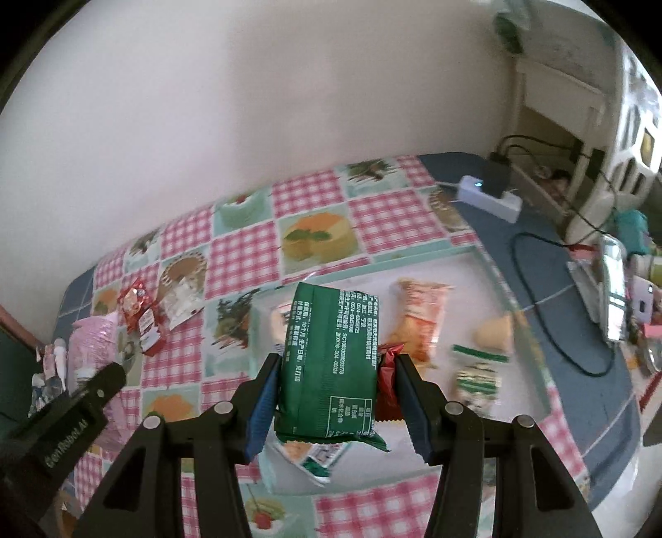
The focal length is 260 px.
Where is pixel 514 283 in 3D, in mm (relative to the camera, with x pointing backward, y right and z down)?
(-283, 243, -11)

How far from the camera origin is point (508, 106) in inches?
14.68

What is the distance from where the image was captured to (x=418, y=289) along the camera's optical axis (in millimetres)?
254

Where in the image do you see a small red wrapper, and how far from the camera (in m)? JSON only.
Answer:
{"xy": [389, 372], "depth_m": 0.104}

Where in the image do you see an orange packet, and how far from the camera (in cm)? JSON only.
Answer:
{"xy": [420, 318], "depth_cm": 24.0}

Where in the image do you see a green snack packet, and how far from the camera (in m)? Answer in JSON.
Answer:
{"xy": [328, 364], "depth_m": 0.104}

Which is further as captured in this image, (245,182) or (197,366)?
(245,182)

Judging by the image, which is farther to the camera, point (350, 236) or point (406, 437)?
point (350, 236)

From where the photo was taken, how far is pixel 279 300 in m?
0.279

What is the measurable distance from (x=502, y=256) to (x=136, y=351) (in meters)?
0.587

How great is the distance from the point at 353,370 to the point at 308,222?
328 millimetres

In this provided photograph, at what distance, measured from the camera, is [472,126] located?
424mm

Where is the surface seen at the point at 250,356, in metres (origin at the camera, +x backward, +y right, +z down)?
(-0.280, -0.098, 0.076)

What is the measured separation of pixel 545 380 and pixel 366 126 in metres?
0.495

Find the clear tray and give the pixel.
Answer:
(513,306)

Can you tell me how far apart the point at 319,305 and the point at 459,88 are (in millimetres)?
554

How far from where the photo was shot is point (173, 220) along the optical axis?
1.528ft

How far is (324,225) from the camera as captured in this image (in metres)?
0.386

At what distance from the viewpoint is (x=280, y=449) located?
0.657 ft

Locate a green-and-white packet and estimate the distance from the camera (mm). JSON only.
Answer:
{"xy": [475, 380], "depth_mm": 210}

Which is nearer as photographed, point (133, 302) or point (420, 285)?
point (420, 285)

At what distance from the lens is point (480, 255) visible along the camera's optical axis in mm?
284
